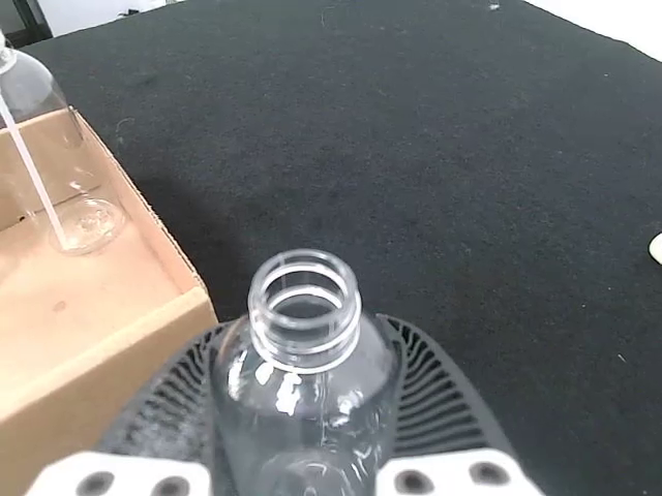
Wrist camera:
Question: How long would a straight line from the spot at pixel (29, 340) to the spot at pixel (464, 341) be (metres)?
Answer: ~0.224 metres

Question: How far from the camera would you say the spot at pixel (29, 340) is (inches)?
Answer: ~9.6 inches

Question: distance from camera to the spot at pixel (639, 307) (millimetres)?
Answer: ~248 millimetres

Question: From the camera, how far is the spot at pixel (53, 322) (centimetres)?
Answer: ~24.9 centimetres

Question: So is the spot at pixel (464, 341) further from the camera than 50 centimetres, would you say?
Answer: No

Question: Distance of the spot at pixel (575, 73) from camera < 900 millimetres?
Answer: Yes

